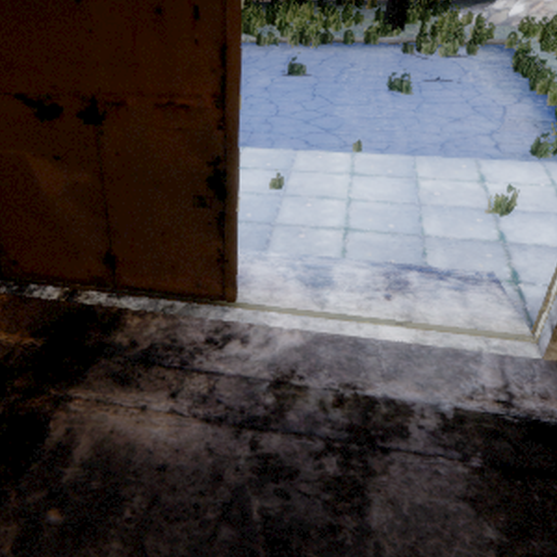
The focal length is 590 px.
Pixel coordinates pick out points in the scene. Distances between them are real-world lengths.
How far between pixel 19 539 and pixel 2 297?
3153 mm

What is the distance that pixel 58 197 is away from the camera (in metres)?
5.82

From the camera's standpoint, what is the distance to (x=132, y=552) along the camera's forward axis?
12.1 ft

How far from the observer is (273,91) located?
1447 cm

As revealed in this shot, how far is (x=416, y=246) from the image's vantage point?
8334mm

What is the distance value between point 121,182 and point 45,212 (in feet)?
3.17

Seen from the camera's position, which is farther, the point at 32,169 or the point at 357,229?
the point at 357,229

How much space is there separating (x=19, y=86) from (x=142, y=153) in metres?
1.27

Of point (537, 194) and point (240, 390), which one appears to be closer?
point (240, 390)

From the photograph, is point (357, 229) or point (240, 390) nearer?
point (240, 390)

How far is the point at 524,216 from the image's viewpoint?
9.19 metres

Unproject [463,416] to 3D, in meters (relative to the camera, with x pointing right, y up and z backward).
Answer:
(1.44, -1.14, -5.06)

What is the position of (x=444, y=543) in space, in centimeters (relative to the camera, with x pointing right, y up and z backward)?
(106, -175, -402)

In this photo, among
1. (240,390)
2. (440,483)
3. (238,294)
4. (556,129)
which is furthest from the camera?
(556,129)

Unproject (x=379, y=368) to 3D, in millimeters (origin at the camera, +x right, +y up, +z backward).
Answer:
(860, -825, -5502)

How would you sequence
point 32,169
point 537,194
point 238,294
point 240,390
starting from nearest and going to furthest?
point 240,390 → point 32,169 → point 238,294 → point 537,194

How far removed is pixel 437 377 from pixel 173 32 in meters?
3.66

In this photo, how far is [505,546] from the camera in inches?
160

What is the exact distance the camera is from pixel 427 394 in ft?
17.2

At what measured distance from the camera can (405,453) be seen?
15.3 ft

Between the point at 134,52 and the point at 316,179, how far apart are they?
5.43 m

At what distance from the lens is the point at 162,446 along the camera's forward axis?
4504 mm

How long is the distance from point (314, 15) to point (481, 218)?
14831mm
